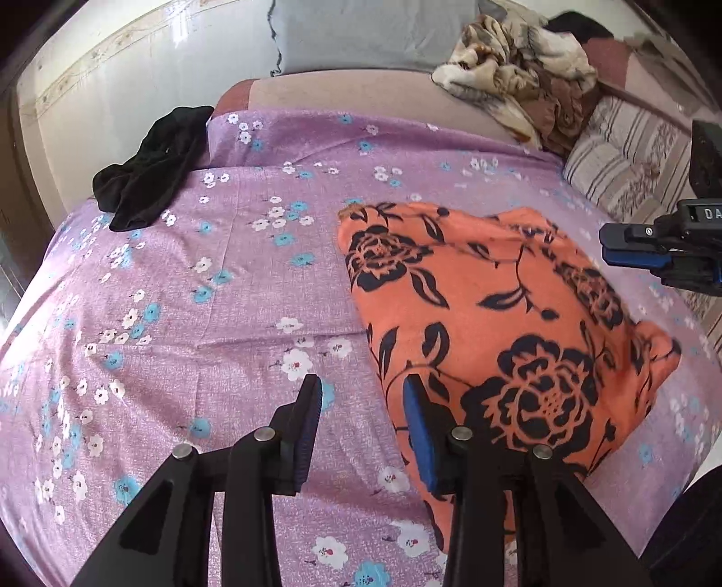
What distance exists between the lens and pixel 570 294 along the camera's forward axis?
0.15 m

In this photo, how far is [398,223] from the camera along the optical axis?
0.728 ft

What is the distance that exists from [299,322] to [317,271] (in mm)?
64

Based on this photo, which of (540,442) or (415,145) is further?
(415,145)

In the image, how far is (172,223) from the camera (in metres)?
0.34

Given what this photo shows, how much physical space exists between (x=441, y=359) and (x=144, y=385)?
0.726 feet

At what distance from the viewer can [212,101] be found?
53.3 centimetres

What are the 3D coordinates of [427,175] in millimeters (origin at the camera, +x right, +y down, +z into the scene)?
(115, -228, 422)

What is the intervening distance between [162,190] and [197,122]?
18.3cm

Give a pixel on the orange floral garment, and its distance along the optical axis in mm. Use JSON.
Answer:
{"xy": [506, 315], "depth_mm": 145}

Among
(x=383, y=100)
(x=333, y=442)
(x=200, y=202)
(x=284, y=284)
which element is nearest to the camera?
(x=333, y=442)

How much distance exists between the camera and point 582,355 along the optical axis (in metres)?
0.12

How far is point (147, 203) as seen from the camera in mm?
357

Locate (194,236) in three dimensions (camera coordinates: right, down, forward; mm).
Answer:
(-221, -98, 314)

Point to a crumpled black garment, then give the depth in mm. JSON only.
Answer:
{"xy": [150, 182], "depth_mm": 357}

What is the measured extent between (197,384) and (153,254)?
0.769 ft

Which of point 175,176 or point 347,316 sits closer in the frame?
point 347,316

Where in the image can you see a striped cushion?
(631, 158)

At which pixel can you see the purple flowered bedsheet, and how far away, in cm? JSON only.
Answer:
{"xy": [215, 297], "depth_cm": 23.9}

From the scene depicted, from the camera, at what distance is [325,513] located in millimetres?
123

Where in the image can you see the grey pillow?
(375, 32)

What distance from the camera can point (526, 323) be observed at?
0.456 feet
